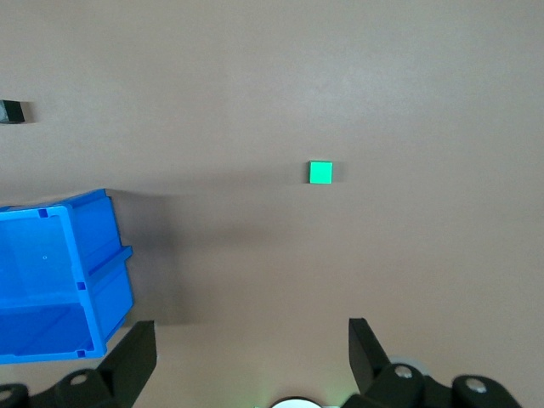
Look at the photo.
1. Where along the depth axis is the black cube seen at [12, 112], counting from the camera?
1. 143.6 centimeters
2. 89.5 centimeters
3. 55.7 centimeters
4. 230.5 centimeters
3. 55.7 centimeters
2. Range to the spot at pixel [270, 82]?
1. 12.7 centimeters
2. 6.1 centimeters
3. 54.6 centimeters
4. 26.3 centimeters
3. 54.6 centimeters
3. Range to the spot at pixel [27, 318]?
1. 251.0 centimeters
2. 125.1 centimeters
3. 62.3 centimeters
3. 62.3 centimeters
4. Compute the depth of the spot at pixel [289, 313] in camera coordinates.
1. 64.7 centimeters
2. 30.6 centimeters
1. 64.7 centimeters
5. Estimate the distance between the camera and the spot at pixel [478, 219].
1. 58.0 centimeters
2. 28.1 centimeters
1. 58.0 centimeters
